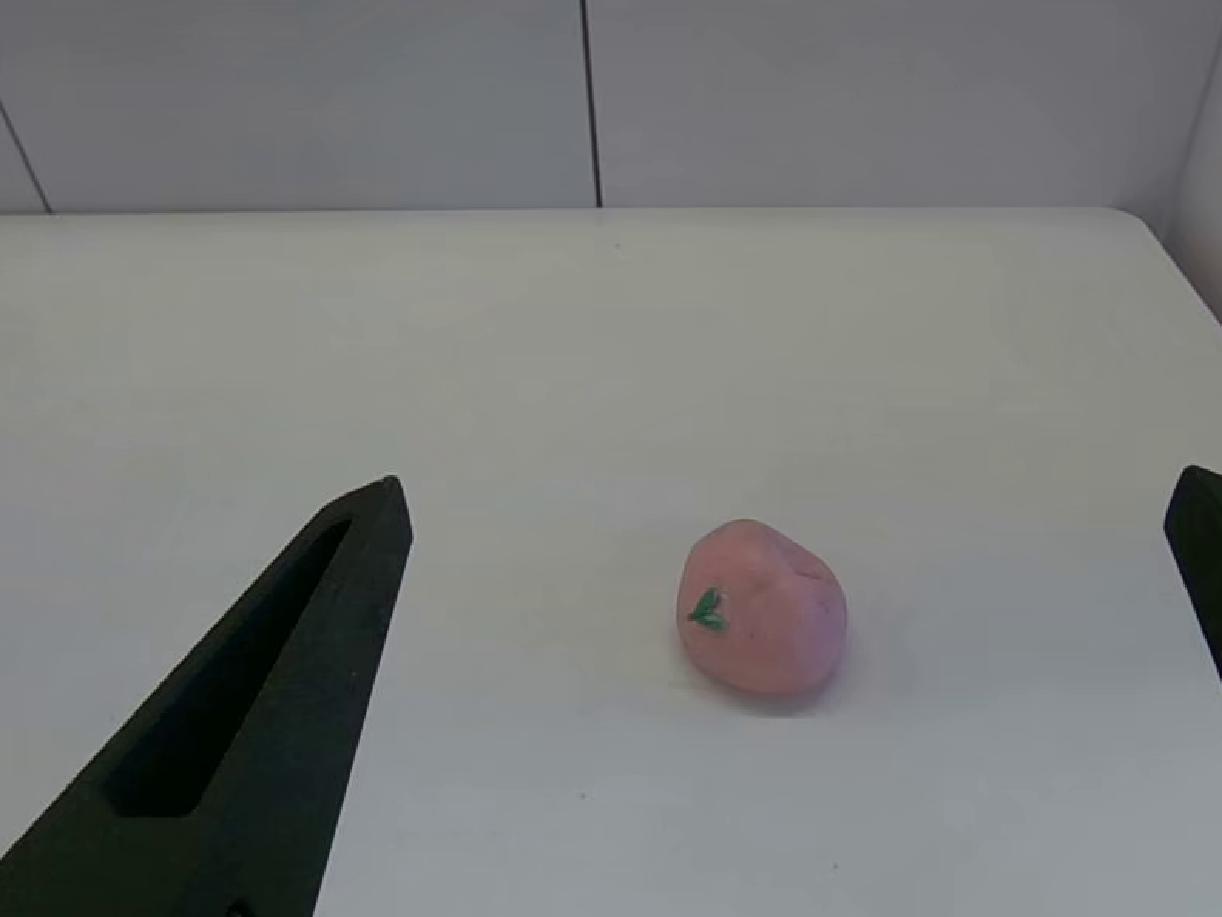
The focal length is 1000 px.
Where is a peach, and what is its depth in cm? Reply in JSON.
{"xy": [764, 607], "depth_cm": 30.7}
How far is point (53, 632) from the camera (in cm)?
36.1
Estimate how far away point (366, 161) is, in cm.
65.3
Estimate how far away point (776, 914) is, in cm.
26.9
